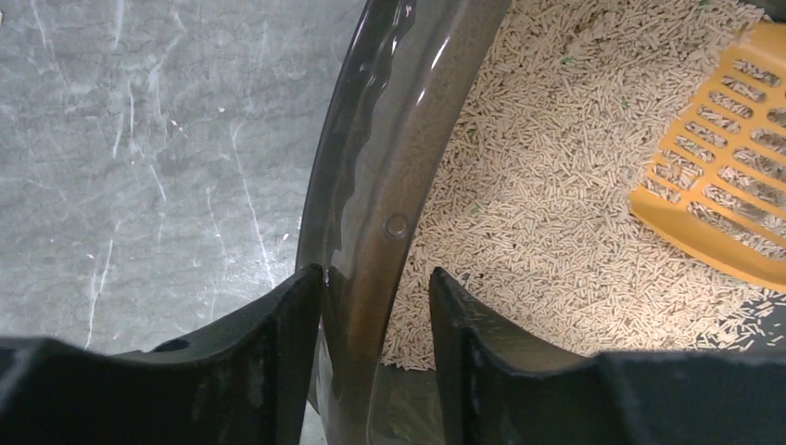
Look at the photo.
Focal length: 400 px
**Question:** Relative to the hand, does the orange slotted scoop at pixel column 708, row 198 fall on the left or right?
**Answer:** Right.

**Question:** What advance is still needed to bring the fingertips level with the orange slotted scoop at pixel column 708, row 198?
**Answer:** About 69 mm.

